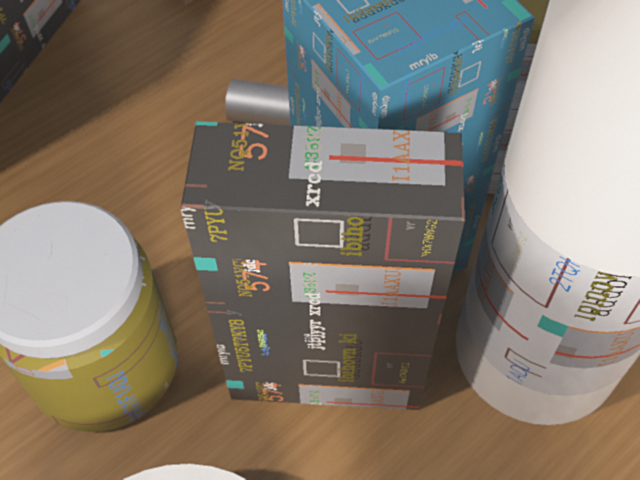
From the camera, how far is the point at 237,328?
1.235 feet

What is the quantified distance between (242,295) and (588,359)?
15.2cm

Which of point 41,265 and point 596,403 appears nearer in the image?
point 41,265

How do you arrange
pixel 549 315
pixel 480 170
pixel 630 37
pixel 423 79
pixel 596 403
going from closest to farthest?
1. pixel 630 37
2. pixel 423 79
3. pixel 549 315
4. pixel 480 170
5. pixel 596 403

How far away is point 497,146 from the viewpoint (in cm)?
39.4

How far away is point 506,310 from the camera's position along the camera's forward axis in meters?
0.37

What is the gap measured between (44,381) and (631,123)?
268 millimetres

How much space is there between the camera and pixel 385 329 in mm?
368

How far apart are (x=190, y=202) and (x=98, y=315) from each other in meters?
0.09

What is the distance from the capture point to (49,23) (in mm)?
582

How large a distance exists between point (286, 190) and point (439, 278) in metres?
0.07

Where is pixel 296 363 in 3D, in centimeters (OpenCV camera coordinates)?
(-1.1, 5.8, 40.5)

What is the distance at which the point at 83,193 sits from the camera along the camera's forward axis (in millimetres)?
521

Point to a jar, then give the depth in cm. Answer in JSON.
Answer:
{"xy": [82, 317], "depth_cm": 36.1}

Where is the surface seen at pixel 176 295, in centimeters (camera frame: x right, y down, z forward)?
(-8.1, 3.1, 48.4)

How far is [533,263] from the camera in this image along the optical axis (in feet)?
1.09

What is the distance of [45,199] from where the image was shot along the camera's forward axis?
51.9 centimetres

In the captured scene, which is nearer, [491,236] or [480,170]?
[491,236]
